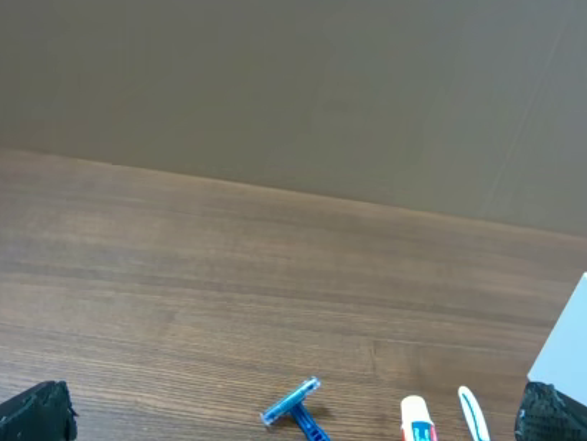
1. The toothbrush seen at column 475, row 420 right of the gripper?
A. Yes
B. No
A. Yes
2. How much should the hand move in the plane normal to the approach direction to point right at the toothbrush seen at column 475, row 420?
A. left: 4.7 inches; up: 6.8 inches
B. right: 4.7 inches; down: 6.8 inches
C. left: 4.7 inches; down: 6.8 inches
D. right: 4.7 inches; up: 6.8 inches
B. right: 4.7 inches; down: 6.8 inches
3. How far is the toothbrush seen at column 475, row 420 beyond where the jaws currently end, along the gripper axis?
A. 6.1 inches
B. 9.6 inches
A. 6.1 inches
